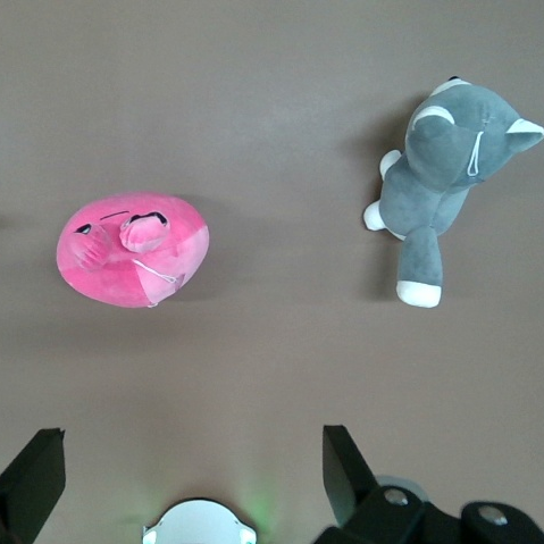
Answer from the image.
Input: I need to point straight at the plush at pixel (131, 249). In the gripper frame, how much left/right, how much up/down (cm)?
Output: 8.0 to the left / 5.2 up
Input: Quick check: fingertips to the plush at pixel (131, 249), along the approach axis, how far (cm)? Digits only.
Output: 29.5
